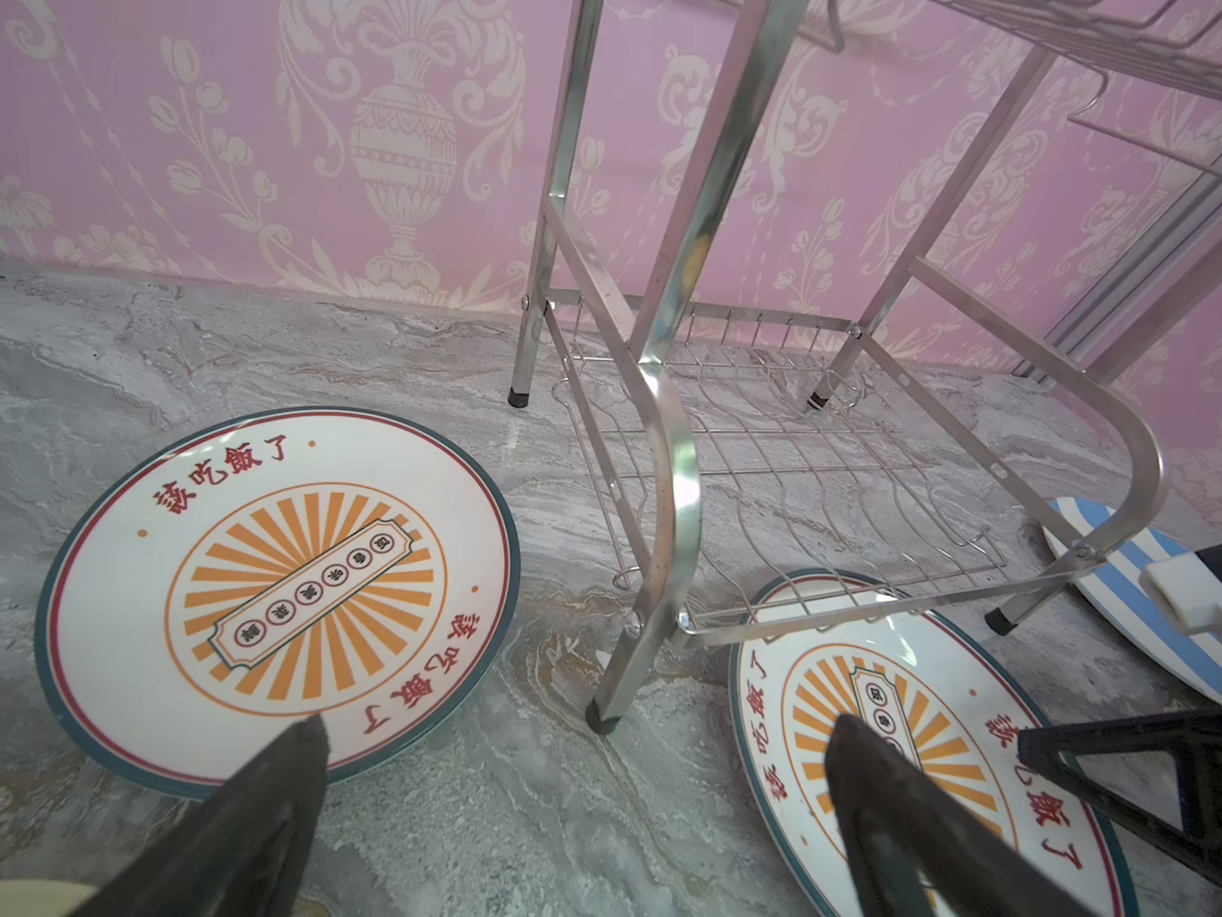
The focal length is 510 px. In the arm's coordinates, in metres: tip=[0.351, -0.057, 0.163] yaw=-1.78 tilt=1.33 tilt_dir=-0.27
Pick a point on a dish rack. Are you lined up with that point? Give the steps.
Dish rack: pixel (727, 409)
Spot straight below the gripper: (472, 911)
Error right in the image ≈ 0.182 m
Error up in the image ≈ 0.343 m
Image right, in the arm's axes = (cos(yaw), sin(yaw)) = (cos(-1.78), sin(-1.78)) = (-0.208, -0.978)
Image up, in the arm's axes = (-sin(yaw), cos(yaw)) = (0.978, -0.208)
Move = error right × image right + error up × image up = 0.182 × (-0.208, -0.978) + 0.343 × (0.978, -0.208) = (0.298, -0.249) m
Goal = tip + move = (0.351, -0.057) + (0.298, -0.249) = (0.649, -0.306) m
Distance to move = √(0.298² + (-0.249)²) = 0.388 m
Lined up (within 0.02 m)? 0.388 ≥ 0.02, so no
